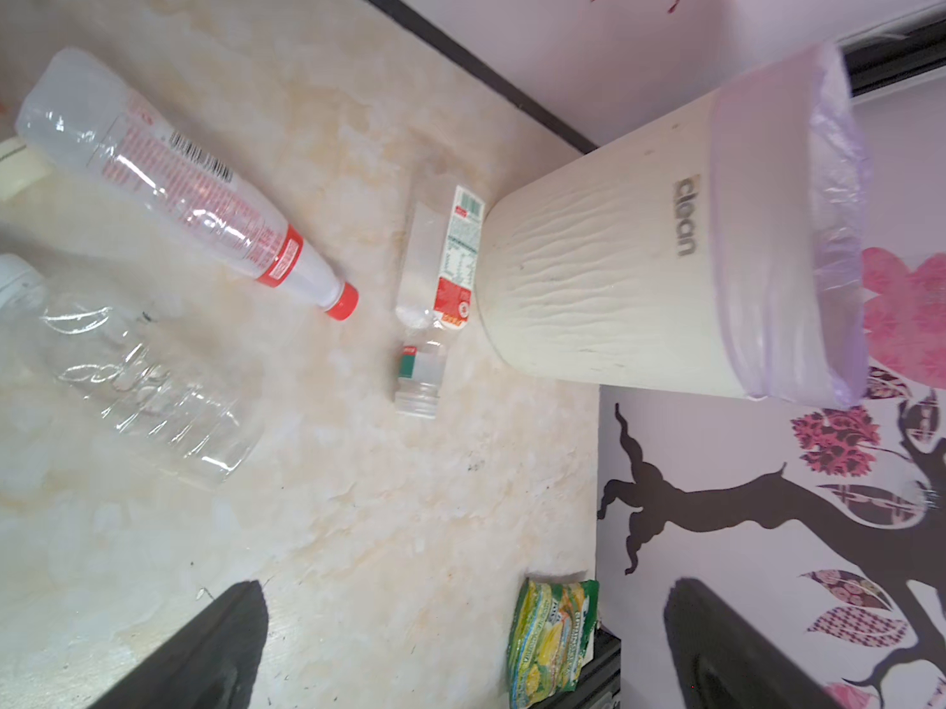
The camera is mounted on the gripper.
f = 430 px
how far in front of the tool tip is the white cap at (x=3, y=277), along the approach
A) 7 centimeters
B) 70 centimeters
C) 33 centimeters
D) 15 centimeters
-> D
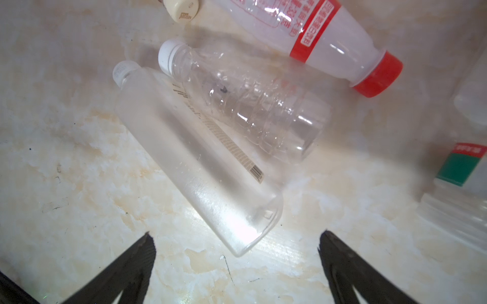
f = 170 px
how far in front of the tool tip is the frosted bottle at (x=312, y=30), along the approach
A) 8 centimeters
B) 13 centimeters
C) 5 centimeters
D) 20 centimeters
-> A
